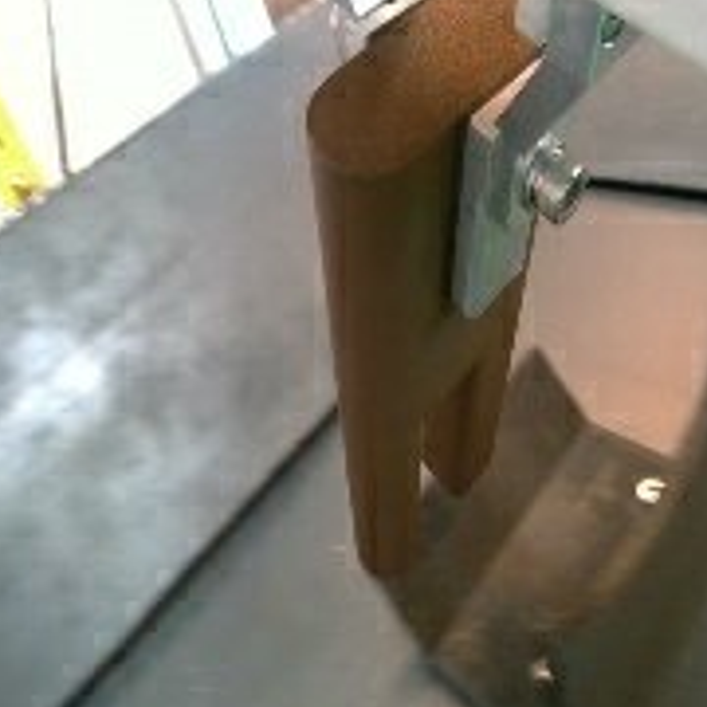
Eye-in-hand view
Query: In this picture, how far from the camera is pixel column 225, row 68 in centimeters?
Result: 45.4 centimetres
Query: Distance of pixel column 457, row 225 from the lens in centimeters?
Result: 14.2 centimetres
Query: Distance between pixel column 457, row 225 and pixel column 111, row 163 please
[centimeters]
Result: 33.8 centimetres
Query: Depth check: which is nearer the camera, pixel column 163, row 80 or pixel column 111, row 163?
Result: Pixel column 111, row 163
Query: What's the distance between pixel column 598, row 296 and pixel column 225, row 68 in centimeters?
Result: 28.9 centimetres
